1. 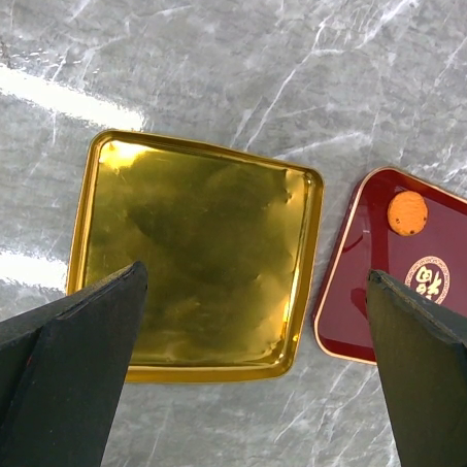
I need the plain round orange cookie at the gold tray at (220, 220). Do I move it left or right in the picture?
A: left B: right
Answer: A: left
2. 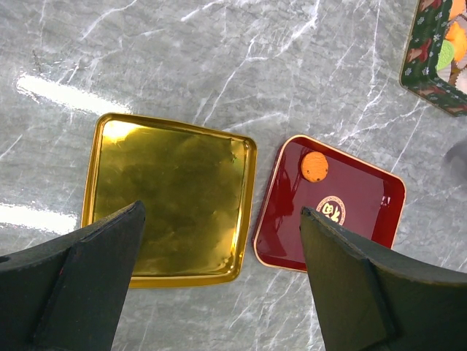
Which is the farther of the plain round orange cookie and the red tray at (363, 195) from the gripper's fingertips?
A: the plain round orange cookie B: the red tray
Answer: B: the red tray
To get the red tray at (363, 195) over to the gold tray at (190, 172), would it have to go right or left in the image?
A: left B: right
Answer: A: left
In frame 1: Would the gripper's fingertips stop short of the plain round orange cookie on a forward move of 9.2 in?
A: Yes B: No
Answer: B: No
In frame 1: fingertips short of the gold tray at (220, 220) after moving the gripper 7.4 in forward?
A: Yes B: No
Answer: B: No
